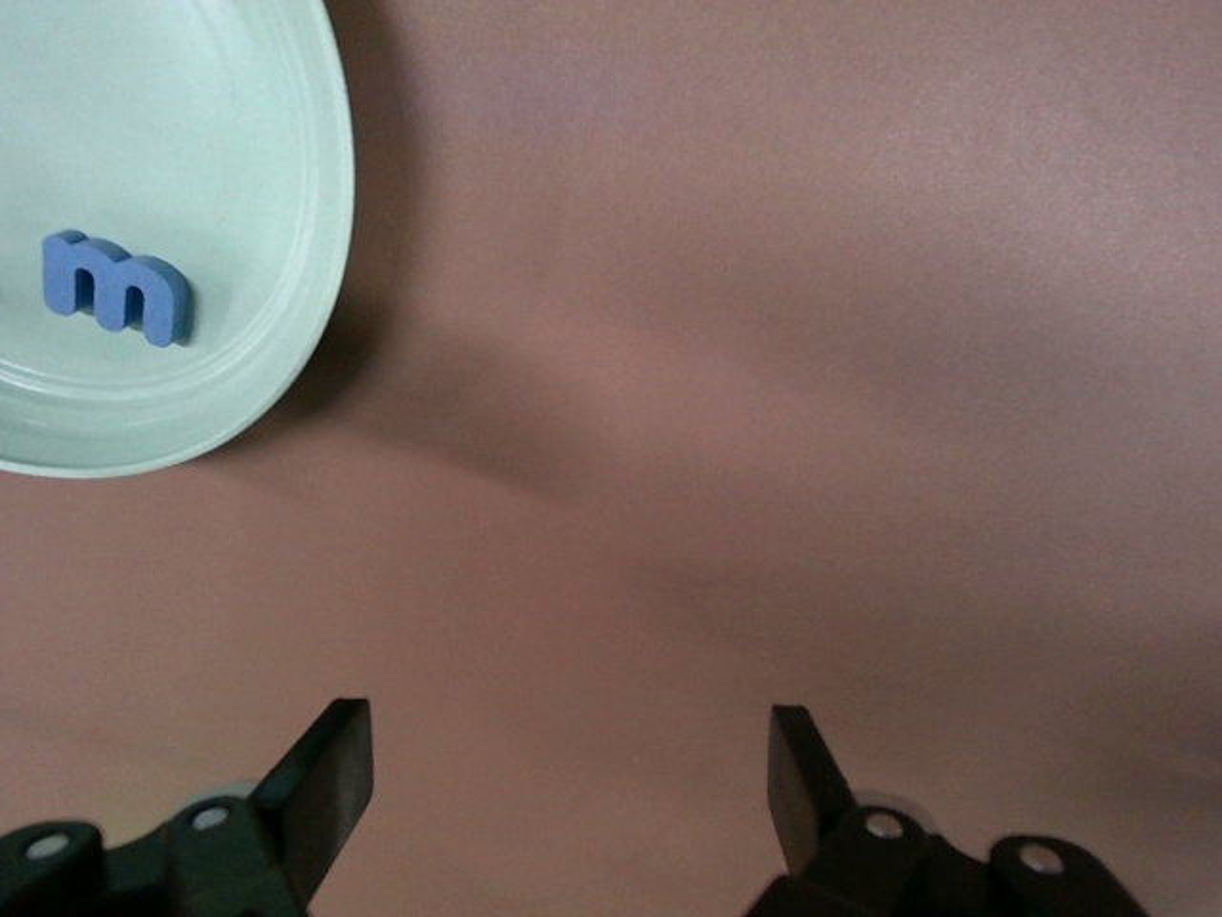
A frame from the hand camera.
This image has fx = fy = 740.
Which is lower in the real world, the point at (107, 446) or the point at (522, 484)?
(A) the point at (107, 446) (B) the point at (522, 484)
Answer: B
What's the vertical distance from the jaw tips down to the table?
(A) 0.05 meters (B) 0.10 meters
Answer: B
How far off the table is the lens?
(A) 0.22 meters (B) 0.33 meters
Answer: A
